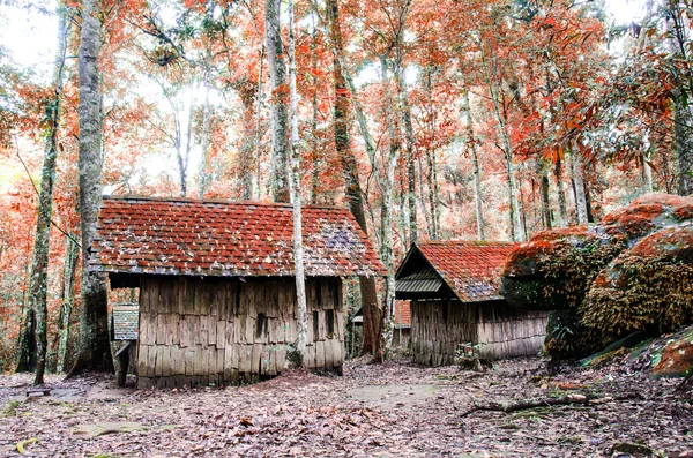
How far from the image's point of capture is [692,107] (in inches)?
324

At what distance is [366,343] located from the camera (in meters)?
18.0

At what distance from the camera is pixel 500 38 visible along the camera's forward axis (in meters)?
19.9

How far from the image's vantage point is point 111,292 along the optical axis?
3522 centimetres

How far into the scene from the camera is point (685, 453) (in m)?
3.57

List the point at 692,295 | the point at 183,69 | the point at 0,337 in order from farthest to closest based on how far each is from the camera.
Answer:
the point at 0,337, the point at 183,69, the point at 692,295

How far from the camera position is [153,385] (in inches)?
426

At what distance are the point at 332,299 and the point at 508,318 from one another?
7643 millimetres

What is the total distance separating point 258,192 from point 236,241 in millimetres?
8161

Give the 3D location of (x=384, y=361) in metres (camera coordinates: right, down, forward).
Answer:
(1.27, 4.48, 15.73)

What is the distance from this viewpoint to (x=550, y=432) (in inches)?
184

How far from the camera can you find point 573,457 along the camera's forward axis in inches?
155

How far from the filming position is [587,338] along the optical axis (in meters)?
8.30

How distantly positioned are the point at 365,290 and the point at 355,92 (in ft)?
23.4

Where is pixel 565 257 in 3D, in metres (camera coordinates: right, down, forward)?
(4.02, 0.53, 8.58)

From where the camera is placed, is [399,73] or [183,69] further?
[183,69]

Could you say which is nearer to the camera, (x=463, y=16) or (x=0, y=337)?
(x=463, y=16)

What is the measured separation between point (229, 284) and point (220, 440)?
6.58 m

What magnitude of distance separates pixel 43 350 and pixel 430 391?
976 cm

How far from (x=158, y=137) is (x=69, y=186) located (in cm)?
531

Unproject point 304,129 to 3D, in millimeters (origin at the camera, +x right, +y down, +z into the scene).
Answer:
(-1755, -4135, 19438)

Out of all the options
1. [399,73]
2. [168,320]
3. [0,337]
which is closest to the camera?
[168,320]

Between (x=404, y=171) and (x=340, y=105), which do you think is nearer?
(x=340, y=105)
